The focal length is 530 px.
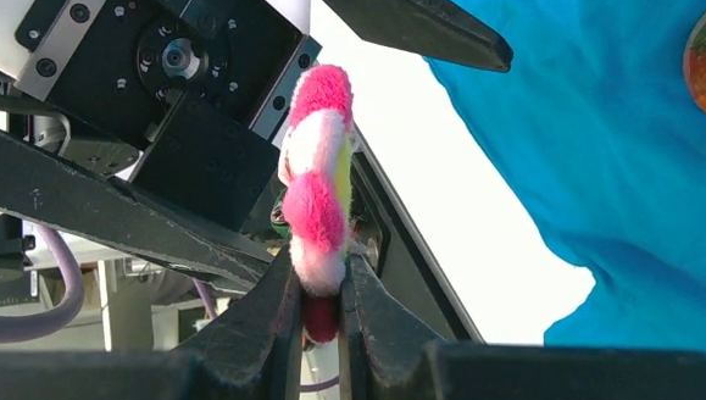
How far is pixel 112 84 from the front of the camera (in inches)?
7.01

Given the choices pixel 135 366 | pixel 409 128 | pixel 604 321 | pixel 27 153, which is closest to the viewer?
pixel 135 366

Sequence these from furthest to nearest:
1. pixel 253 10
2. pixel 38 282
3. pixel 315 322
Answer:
pixel 38 282 > pixel 253 10 > pixel 315 322

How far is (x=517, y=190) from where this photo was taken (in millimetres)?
306

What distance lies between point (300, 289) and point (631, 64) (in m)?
0.181

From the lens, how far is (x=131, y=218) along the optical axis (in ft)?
0.510

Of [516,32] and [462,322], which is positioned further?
[462,322]

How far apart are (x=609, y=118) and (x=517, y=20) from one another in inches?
3.45

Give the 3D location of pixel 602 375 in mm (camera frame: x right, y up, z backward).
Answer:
(15, -11, -33)

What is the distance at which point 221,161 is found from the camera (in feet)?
0.649

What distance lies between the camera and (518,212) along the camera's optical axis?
0.314 meters

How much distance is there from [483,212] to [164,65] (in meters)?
0.235

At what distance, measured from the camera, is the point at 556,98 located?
0.877ft

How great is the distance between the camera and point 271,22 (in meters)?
0.207

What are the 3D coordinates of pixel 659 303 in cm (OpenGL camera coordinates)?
(12.1, -4.1, -21.4)

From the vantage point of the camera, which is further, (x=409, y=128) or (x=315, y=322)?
(x=409, y=128)

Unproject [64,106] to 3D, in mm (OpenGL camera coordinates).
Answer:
(-97, 31, -172)

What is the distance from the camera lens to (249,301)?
0.323ft

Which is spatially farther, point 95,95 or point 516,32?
point 516,32

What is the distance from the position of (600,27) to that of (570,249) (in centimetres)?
10.1

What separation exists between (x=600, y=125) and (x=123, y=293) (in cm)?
109.0

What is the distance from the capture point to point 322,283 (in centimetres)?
11.2

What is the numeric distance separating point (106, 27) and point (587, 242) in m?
0.223
